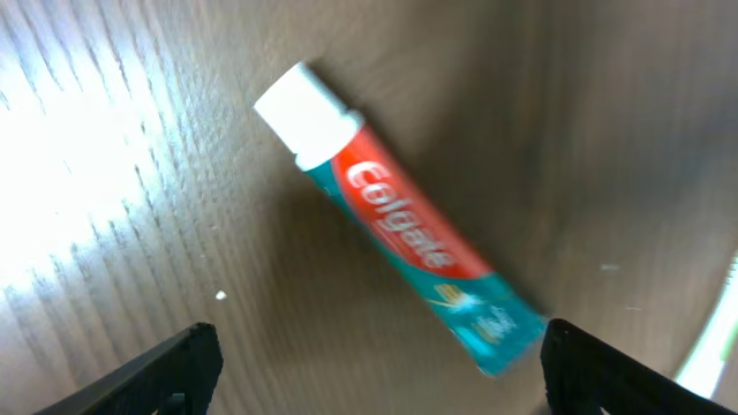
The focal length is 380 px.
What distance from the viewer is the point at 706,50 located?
0.489 ft

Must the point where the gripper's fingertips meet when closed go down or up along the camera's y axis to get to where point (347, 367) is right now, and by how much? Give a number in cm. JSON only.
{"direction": "down", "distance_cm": 3.2}

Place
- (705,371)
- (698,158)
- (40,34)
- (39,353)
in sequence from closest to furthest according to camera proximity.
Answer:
(40,34) < (39,353) < (698,158) < (705,371)

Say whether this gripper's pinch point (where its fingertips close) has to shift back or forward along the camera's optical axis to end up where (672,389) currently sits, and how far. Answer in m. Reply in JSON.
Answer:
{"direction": "back", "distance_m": 0.035}

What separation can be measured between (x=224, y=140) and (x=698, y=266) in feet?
0.744

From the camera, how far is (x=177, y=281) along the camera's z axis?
128mm

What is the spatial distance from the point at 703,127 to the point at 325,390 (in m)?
0.198

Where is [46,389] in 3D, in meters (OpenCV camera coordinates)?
(-0.113, 0.063, 0.129)

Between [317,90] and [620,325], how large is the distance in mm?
185

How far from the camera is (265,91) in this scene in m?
0.117

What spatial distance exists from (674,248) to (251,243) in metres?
0.193

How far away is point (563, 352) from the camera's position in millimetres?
85

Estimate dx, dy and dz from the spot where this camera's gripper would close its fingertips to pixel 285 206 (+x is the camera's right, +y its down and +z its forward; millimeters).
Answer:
(-29, -34, 34)

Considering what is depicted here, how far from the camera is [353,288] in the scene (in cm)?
14.4

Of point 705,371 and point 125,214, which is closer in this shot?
point 125,214

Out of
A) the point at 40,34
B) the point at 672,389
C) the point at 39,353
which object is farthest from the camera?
the point at 39,353

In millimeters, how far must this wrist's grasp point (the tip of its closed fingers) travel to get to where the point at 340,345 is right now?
61

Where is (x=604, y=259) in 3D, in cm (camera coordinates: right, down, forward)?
(10.6, 2.3, 17.0)

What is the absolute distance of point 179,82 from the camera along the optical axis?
110mm

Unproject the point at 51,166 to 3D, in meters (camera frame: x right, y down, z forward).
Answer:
(-0.095, -0.012, 0.109)

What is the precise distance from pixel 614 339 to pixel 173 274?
0.669 feet

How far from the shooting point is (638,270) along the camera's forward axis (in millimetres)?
177

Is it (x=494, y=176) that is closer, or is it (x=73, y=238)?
(x=73, y=238)

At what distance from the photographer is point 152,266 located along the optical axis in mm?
125

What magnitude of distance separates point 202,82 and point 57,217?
6.1 centimetres

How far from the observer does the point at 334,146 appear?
0.353ft
